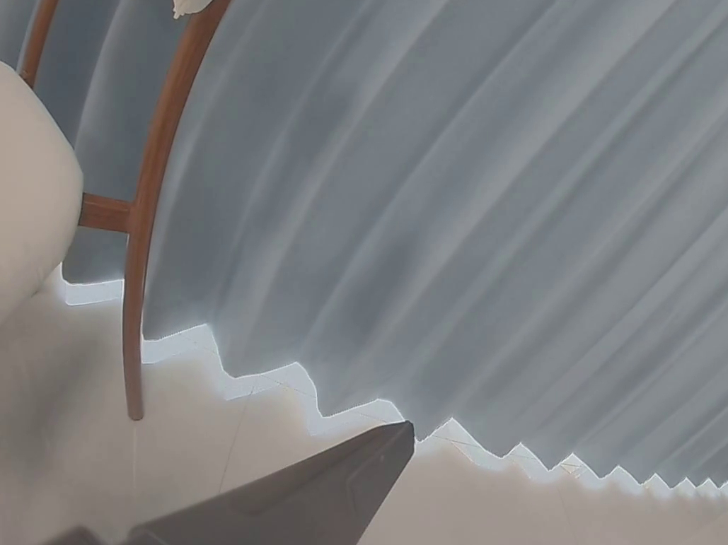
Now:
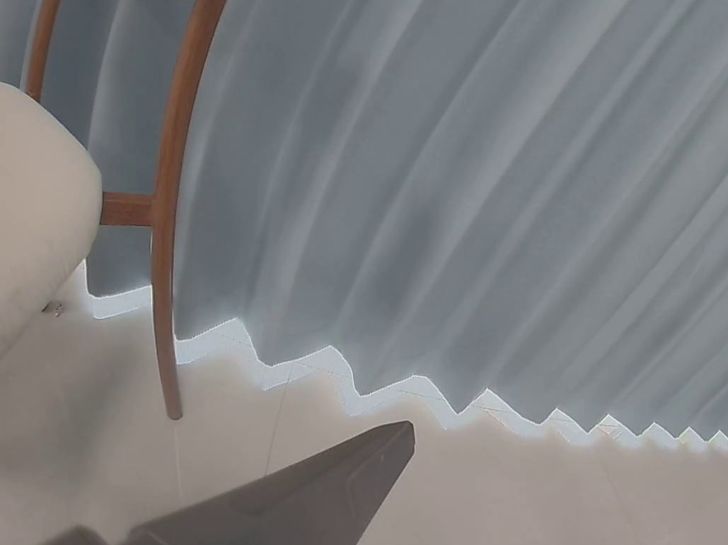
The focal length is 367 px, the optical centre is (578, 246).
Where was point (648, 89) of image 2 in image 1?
[637, 139]
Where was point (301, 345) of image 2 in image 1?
[268, 359]
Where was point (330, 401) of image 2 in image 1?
[291, 418]
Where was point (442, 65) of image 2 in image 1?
[435, 98]
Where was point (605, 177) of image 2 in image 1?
[587, 223]
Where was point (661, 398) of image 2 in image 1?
[629, 441]
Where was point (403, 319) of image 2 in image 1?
[372, 345]
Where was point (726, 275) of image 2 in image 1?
[700, 325]
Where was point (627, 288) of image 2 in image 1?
[600, 332]
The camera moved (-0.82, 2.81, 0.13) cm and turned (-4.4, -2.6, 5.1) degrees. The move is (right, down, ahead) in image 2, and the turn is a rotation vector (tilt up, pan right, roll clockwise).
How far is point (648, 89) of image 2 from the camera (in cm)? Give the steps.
Match in image 1: (637, 139)
Lens distortion: too large to triangulate
Estimated depth ≈ 59.8 cm
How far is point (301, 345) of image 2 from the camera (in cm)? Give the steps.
Match in image 1: (268, 359)
Lens distortion: too large to triangulate
Estimated depth ≈ 57.8 cm
